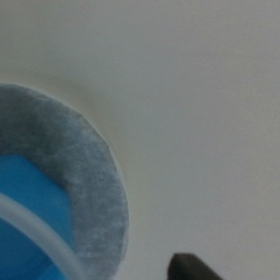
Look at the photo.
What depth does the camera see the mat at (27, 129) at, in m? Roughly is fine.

0.16 metres

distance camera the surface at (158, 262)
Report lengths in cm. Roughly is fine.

18 centimetres

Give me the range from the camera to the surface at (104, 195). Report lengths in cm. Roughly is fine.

17 centimetres

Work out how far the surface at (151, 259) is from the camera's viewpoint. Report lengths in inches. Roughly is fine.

7 inches

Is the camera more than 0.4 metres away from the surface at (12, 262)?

No

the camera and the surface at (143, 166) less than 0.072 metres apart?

No

